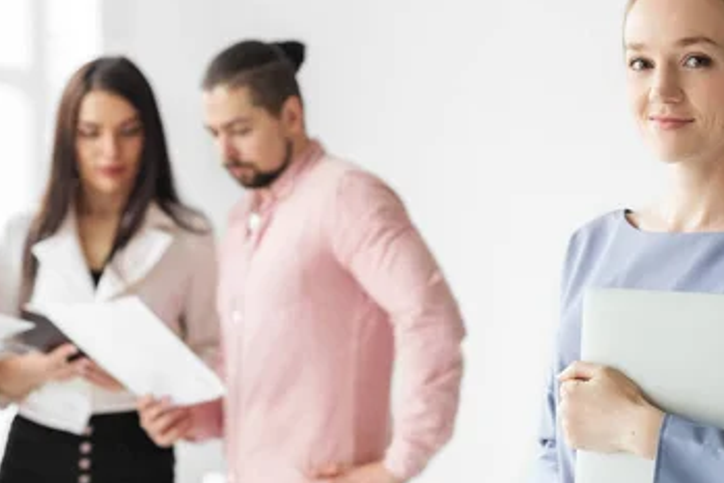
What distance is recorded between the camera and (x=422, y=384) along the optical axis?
266 centimetres

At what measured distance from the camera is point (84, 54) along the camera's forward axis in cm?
639

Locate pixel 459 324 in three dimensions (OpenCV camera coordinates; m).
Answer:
(0.17, 0.14, 2.69)

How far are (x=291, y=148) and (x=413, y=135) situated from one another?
4133 millimetres

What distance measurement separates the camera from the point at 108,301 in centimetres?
279

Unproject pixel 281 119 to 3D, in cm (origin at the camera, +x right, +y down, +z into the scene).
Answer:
(-14, -21, 269)

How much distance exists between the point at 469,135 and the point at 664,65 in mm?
5239

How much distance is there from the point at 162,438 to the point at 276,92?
2.23 ft

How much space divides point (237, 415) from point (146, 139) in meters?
0.59

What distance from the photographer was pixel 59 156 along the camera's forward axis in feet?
9.65

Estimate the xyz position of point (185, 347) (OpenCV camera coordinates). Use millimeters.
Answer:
(-305, 183, 2698)

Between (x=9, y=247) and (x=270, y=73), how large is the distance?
72 cm

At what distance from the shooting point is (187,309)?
303 cm

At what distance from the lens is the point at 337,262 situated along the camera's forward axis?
2.65 metres

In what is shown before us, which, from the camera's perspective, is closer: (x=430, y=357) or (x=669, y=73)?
(x=669, y=73)

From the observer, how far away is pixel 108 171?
9.56ft

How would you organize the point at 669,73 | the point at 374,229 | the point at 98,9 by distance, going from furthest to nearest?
1. the point at 98,9
2. the point at 374,229
3. the point at 669,73

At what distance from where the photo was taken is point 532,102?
22.1 ft

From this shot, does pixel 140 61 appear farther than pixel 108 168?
Yes

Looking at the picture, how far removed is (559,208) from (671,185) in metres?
5.12

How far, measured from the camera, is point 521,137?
6.75m

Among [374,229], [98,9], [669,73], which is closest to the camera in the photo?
[669,73]

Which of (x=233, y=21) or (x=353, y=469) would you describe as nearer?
(x=353, y=469)
